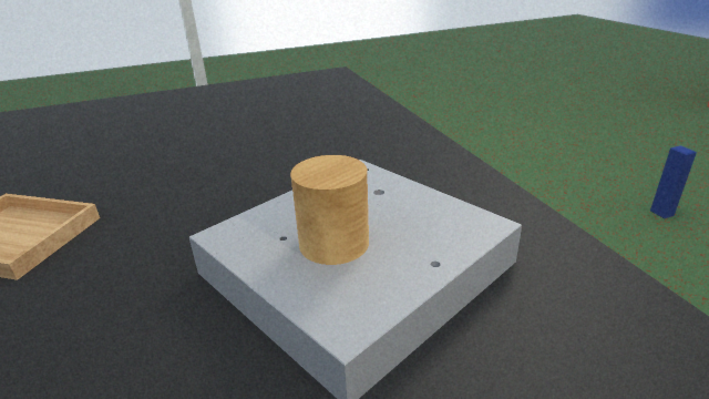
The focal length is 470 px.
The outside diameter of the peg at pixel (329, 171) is 4.4 cm.
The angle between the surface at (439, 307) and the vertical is 0°.
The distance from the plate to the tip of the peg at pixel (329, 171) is 5.1 cm.
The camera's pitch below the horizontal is 30°.
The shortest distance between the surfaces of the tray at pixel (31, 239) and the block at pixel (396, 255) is 12.2 cm.
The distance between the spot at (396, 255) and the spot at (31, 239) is 28.6 cm.
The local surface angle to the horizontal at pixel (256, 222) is 0°.
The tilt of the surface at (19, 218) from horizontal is 0°.
